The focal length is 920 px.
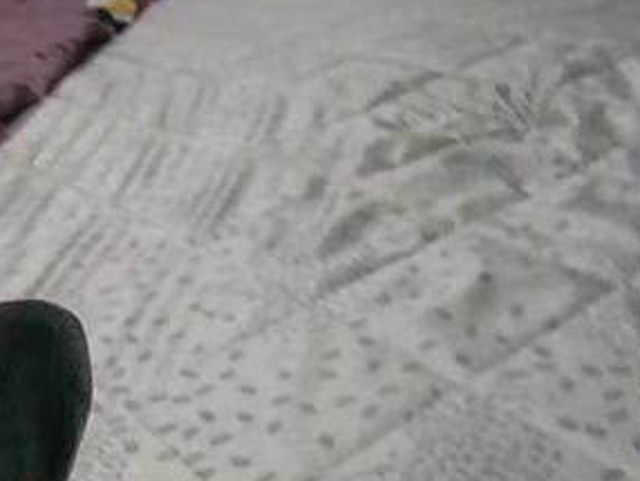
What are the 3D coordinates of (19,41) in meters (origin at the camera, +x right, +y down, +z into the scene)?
(-0.288, -0.189, 0.873)

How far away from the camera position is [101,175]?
61.0cm

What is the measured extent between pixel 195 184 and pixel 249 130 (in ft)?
0.286

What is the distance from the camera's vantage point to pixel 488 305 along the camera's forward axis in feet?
1.283

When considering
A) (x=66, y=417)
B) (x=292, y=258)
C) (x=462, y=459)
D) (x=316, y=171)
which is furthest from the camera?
(x=316, y=171)

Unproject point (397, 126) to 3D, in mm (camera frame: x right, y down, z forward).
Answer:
(51, -74, 602)

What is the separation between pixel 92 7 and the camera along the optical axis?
975 mm

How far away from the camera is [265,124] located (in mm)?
646

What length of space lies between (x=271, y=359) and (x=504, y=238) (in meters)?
0.138

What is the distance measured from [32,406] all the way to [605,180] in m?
0.444

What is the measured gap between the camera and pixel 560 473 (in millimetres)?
294

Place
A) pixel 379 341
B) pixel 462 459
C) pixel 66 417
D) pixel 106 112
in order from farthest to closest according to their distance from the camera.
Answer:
pixel 106 112
pixel 379 341
pixel 462 459
pixel 66 417

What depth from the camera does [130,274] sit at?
0.472m

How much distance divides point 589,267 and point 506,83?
261 mm

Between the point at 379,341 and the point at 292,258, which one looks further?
the point at 292,258

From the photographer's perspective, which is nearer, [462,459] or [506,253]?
[462,459]

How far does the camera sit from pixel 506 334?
1.213ft

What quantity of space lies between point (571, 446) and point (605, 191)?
20.6 centimetres

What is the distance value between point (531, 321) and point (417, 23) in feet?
1.601

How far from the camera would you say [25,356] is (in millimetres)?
84

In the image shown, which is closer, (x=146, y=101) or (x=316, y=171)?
(x=316, y=171)

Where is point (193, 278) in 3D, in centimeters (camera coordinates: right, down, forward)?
(-6.4, 2.0, 45.7)

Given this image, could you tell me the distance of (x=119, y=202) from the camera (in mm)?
562
